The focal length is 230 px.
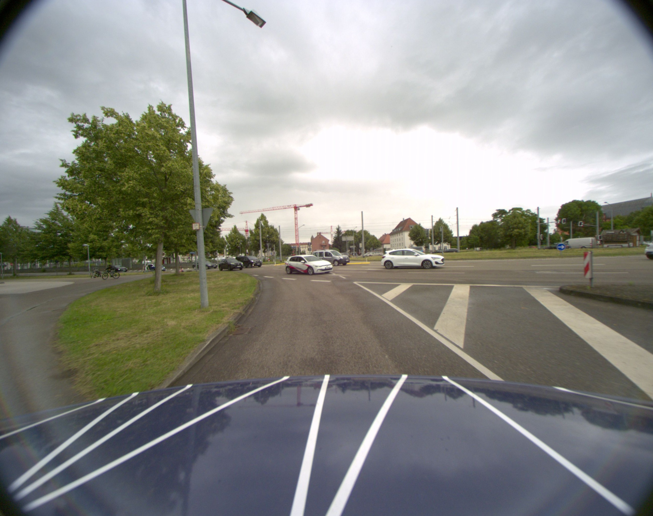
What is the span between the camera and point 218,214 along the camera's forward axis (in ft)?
57.5

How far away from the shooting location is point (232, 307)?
290 inches

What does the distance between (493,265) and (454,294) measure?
11.5m

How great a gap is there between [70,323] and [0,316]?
175 inches

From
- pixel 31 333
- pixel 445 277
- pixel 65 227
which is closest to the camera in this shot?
pixel 31 333

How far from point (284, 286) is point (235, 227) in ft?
225

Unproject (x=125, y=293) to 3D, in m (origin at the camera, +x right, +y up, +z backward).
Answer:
(-11.28, -1.84, -12.80)

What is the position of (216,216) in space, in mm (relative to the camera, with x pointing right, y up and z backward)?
(-8432, 3354, -17322)

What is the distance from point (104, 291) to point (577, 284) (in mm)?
23486

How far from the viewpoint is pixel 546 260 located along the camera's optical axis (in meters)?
17.7

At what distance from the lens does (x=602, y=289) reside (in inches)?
259

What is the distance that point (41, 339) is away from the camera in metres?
5.44

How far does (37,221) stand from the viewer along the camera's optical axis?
39.4 meters

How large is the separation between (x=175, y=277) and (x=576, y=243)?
74.3 m

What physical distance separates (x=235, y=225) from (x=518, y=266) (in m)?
73.7

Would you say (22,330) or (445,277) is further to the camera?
(445,277)

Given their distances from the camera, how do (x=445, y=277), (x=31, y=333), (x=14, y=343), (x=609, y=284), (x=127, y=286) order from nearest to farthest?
(x=14, y=343)
(x=31, y=333)
(x=609, y=284)
(x=445, y=277)
(x=127, y=286)

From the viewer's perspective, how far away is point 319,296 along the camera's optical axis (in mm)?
8702

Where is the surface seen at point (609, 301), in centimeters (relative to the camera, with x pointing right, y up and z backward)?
(662, -95, -538)

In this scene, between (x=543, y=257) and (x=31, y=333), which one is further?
(x=543, y=257)

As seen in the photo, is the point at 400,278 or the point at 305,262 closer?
the point at 400,278

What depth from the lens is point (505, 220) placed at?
68.7 meters

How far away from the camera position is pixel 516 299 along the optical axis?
6628mm
